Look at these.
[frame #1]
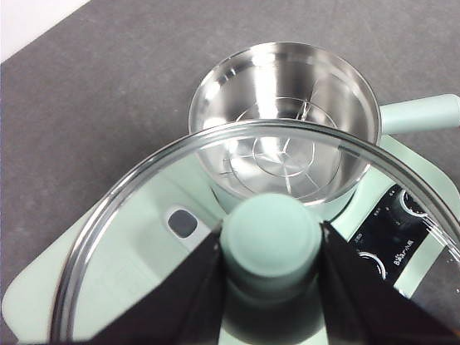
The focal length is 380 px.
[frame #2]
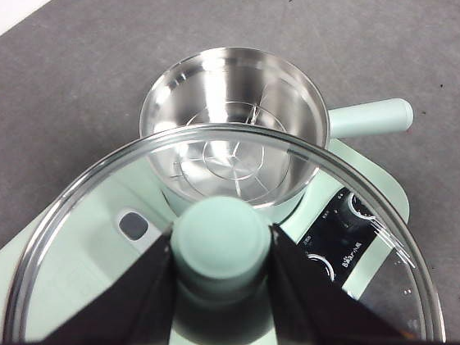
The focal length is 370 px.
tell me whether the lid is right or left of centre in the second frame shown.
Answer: left
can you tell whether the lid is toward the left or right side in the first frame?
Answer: left
